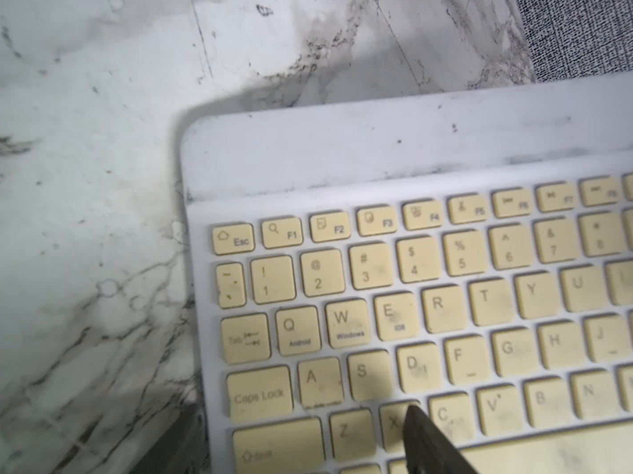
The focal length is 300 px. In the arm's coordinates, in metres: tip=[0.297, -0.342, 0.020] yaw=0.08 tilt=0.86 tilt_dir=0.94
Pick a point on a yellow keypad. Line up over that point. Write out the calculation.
Yellow keypad: pixel (375, 218)
Where the gripper would land: (294, 416)
Error right in the image ≈ 0.017 m
Error up in the image ≈ 0.059 m
Image right, in the arm's axes = (cos(yaw), sin(yaw)) = (cos(0.08), sin(0.08)) = (0.997, 0.080)
Image up, in the arm's axes = (-sin(yaw), cos(yaw)) = (-0.080, 0.997)
Move = error right * image right + error up * image up = 0.017 * (0.997, 0.080) + 0.059 * (-0.080, 0.997) = (0.012, 0.060) m
Target = tip + move = (0.297, -0.342) + (0.012, 0.060) = (0.309, -0.282) m
Length of the move = sqrt(0.012^2 + 0.060^2) = 0.061 m
Lined up before the move (within 0.02 m)? 0.061 >= 0.02, so no
